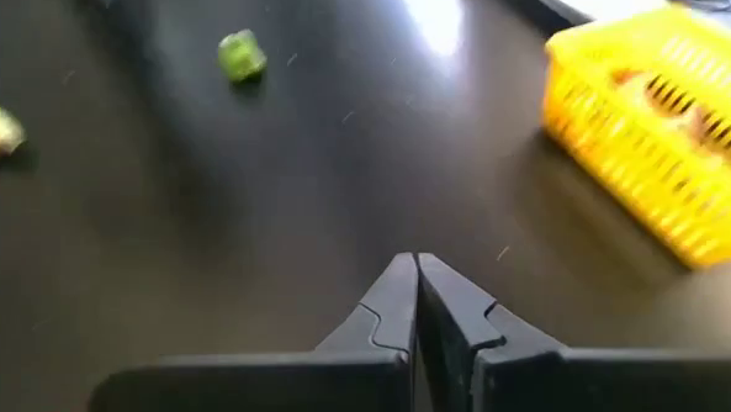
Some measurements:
Give an estimate of the distance between the spot at pixel x=15, y=137 and the spot at pixel x=189, y=158. In mm, please. Digits only.
95
Roughly how far is the spot at pixel x=294, y=170 from the spot at pixel x=688, y=165 in the actual scene, in mm? Digits only.
206
I need to know which of the spot at pixel x=451, y=349 and the spot at pixel x=15, y=137 is farther from the camera.
spot at pixel x=15, y=137
Where along the depth axis is the spot at pixel x=294, y=170, counting from the camera, in mm? Digits only.
240
Tell me the depth offset from the spot at pixel x=688, y=165 to the spot at pixel x=189, y=158. In mm, please. Digits only.
61
